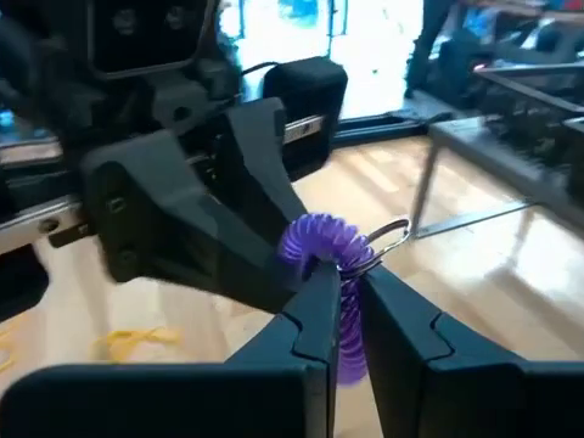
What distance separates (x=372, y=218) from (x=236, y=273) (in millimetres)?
375

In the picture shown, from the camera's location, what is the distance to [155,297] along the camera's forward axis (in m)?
0.373

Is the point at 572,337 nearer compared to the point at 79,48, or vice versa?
the point at 79,48

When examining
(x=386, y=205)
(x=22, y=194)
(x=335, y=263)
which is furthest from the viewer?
(x=386, y=205)

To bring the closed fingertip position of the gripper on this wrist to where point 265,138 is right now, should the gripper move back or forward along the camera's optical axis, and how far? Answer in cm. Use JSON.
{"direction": "forward", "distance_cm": 4.7}

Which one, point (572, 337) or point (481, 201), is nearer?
point (572, 337)

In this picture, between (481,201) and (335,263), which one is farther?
(481,201)

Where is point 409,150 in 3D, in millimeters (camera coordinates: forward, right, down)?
(654, 197, -115)

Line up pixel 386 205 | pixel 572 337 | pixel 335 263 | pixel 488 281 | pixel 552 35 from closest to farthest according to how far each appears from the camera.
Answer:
pixel 335 263, pixel 572 337, pixel 488 281, pixel 386 205, pixel 552 35

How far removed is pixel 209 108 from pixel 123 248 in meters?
0.066

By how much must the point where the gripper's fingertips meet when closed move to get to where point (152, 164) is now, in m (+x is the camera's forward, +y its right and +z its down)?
(0.023, -0.063, -0.035)

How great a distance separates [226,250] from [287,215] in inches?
1.03

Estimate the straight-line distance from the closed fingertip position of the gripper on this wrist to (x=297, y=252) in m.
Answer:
0.022

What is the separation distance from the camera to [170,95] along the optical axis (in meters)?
0.155

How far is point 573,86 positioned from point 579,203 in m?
0.202

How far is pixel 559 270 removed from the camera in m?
0.408

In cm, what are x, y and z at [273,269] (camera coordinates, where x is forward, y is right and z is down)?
(12.4, -0.6, 1.6)

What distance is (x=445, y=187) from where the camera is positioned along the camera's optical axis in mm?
551

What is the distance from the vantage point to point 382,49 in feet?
12.748

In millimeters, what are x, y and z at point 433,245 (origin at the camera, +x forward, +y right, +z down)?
(444, 162, 30)

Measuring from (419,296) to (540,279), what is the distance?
39.6 cm

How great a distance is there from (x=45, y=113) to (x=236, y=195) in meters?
0.082

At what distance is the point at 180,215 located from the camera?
12.7 cm

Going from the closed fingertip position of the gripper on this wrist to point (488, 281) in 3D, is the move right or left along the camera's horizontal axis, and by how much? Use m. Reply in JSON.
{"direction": "right", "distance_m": 0.184}

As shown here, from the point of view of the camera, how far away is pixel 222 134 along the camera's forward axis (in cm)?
15.6

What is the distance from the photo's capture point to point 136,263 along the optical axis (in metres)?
0.150

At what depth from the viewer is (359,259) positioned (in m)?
0.103
